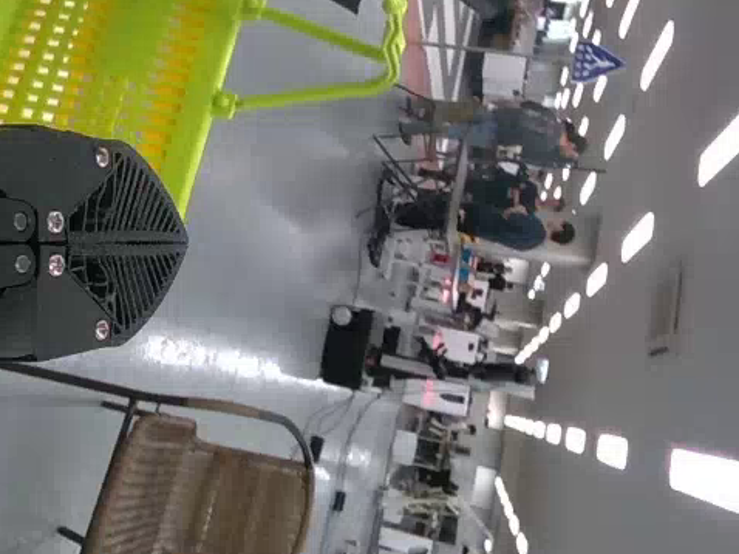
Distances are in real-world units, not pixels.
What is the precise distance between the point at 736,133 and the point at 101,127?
5079mm

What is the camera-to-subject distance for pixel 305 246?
369.0cm

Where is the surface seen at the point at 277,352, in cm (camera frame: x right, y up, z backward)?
(-52.9, -42.8, -353.6)

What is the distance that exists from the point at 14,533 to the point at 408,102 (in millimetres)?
4888

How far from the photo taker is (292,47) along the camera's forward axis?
9.978 feet

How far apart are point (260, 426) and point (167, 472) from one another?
1882mm

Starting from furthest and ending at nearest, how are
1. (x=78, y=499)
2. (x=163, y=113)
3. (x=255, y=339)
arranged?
(x=255, y=339) > (x=78, y=499) > (x=163, y=113)

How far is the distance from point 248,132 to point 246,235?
0.482 metres

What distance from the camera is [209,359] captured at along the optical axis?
2660 mm

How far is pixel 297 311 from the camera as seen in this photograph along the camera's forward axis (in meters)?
3.771

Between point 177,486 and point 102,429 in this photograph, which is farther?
point 102,429

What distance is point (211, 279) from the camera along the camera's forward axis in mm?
2541

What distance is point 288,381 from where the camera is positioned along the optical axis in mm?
3833

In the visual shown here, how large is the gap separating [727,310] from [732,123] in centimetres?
151.6

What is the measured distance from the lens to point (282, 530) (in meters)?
1.745

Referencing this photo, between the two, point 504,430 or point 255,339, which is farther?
point 504,430

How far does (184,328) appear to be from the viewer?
238.6 centimetres

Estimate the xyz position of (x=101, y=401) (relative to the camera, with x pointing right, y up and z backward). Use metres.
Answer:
(-0.846, -0.392, -1.936)

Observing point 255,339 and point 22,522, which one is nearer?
point 22,522

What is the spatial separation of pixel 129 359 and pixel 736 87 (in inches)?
189.85

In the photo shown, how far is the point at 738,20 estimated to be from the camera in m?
4.822

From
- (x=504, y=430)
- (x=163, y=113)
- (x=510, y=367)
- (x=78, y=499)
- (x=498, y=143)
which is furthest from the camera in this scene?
(x=504, y=430)

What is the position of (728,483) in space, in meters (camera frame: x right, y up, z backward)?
(2.149, -1.235, -3.709)
